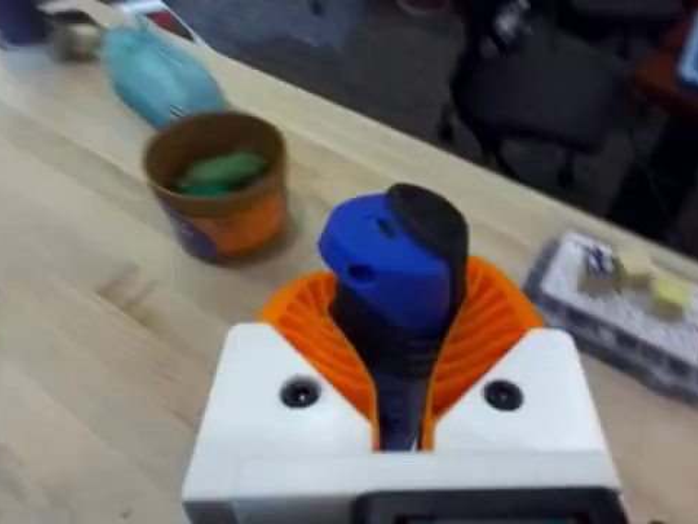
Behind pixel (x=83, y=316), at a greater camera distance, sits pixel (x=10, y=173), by 11 cm.
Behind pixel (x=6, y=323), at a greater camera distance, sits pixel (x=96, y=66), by 27 cm.
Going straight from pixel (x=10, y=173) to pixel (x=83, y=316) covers 22 cm.
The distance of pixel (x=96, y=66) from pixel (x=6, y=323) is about 43 cm.
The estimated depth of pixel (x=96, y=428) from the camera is 43 cm.
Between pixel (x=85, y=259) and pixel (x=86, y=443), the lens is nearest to pixel (x=86, y=443).
